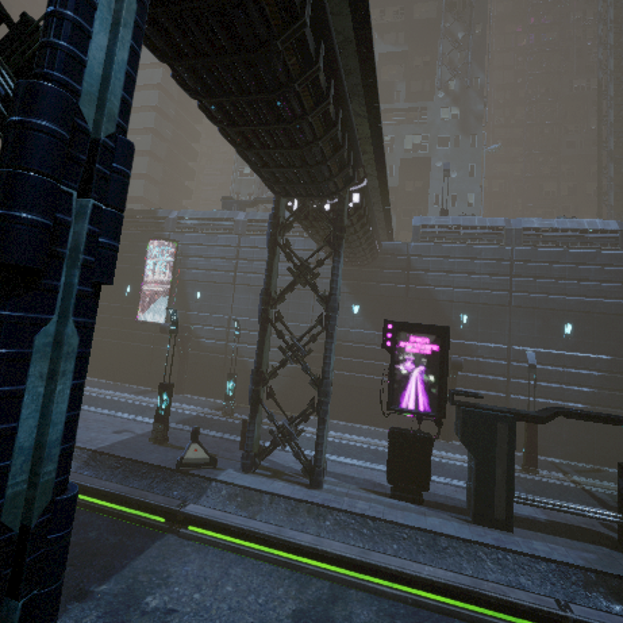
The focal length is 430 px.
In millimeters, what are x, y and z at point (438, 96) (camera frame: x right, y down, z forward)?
(12764, -21935, 43499)

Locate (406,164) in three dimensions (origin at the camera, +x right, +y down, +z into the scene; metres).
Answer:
(9.78, -15.61, 45.35)

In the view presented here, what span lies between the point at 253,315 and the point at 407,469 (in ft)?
57.5

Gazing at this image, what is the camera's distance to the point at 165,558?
11.9 metres

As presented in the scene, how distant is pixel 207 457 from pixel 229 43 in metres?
13.9

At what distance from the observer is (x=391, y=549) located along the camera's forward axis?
13601mm

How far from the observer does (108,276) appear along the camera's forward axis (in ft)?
11.6

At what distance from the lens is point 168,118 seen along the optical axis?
2111 inches

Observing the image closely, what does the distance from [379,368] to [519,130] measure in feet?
183

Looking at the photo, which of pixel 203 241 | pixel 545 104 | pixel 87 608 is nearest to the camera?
pixel 87 608

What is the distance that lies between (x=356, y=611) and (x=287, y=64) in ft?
40.9

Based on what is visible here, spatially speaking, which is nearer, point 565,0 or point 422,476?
point 422,476

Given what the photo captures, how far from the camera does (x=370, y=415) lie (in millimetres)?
28876

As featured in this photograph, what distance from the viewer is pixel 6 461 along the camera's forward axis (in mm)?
2828

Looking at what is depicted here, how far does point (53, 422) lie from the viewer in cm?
318

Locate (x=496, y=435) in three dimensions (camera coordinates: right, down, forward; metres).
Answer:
(5.73, 3.81, 14.84)

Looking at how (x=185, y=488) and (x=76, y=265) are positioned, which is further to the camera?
(x=185, y=488)

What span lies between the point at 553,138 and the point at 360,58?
6672 centimetres

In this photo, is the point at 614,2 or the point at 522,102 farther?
the point at 522,102

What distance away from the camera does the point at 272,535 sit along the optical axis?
12.6 meters

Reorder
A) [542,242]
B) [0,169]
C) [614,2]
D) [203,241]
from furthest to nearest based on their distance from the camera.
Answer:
[614,2], [203,241], [542,242], [0,169]

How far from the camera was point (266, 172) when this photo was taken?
13.4 metres

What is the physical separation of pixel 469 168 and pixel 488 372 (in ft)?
77.1
